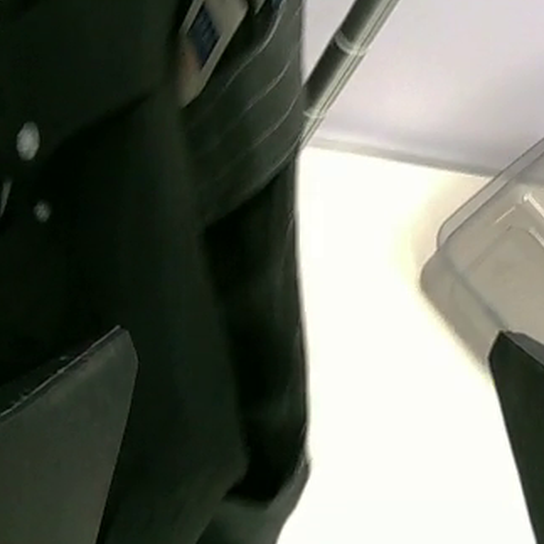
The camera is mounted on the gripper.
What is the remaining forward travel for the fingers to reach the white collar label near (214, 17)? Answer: Ignoring sideways offset, the white collar label near (214, 17) is ahead of the fingertips along the gripper's pointing direction by 12.7 centimeters.
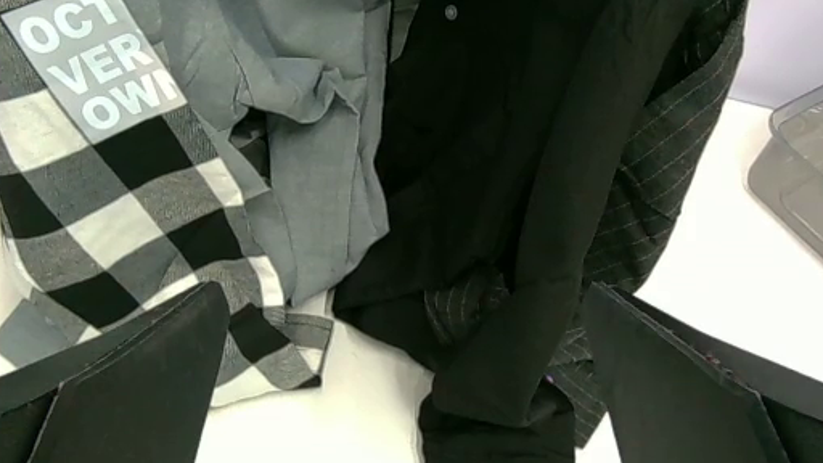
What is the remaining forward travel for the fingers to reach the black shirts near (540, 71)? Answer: Ignoring sideways offset, the black shirts near (540, 71) is ahead of the fingertips along the gripper's pointing direction by 19.4 centimeters.
